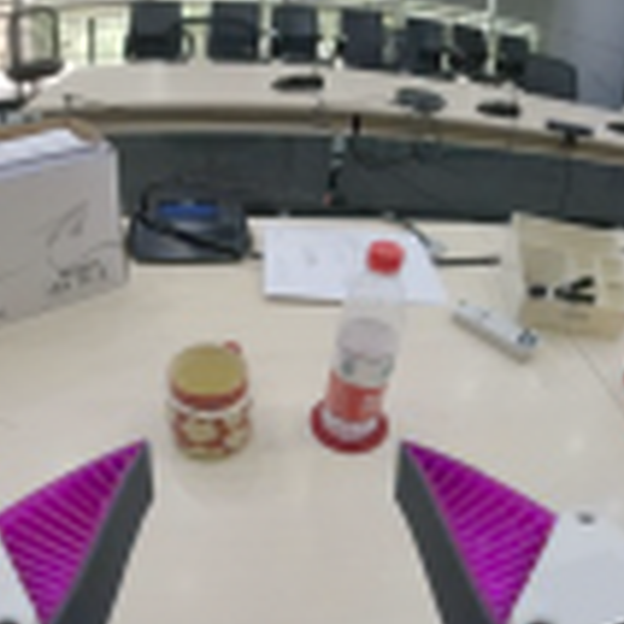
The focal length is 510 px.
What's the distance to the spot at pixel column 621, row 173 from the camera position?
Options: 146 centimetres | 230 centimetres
230 centimetres
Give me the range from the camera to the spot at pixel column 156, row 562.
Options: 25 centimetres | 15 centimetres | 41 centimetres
41 centimetres
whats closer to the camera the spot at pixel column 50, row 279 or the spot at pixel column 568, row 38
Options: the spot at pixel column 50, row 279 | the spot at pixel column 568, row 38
the spot at pixel column 50, row 279
